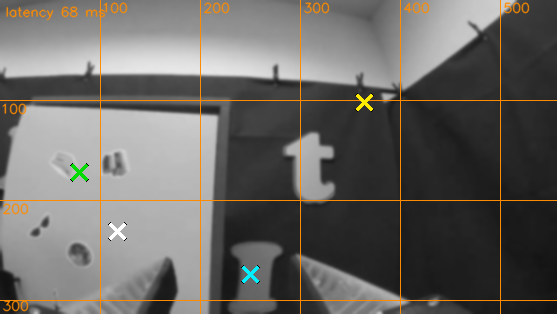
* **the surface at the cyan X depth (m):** 0.80
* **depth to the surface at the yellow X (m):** 1.12
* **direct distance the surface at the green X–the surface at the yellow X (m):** 1.09
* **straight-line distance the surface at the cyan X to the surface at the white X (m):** 0.61
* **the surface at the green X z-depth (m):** 0.30
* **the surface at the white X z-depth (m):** 0.30
